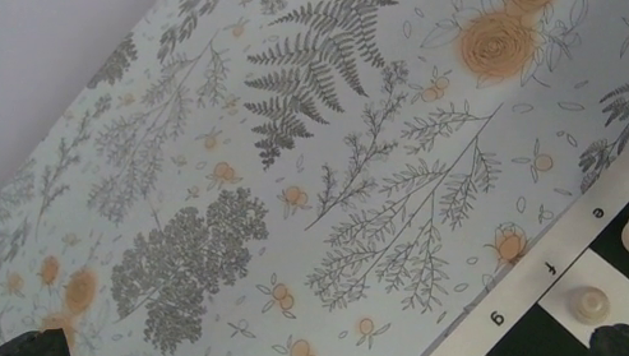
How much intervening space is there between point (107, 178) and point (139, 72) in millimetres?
89

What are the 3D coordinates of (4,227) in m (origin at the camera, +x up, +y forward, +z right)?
(-0.041, 0.457, -0.257)

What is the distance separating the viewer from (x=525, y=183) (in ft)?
0.97

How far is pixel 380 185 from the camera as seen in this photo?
33.0cm

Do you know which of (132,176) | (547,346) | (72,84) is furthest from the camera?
(72,84)

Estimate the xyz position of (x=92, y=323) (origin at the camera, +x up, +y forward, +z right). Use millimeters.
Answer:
(-103, 392, -157)

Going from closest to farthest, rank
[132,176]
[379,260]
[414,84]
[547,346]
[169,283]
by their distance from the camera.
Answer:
[547,346]
[379,260]
[414,84]
[169,283]
[132,176]

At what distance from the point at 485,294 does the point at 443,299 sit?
0.02 m

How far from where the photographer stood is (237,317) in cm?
34.6

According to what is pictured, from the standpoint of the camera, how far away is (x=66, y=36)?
43.6 cm

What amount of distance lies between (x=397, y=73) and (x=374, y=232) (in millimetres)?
102

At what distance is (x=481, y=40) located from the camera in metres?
0.33

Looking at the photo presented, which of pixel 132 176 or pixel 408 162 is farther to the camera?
pixel 132 176

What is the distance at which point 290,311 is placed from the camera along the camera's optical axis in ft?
1.09

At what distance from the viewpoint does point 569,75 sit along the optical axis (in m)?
0.30

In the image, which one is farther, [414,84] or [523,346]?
[414,84]

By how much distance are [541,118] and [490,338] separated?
121 millimetres

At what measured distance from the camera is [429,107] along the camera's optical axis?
0.33 metres

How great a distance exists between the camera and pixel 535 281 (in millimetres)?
280

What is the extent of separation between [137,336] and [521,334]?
244 millimetres

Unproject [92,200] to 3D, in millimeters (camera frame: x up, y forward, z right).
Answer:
(-17, 424, -171)

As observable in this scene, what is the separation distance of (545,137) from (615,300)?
90mm
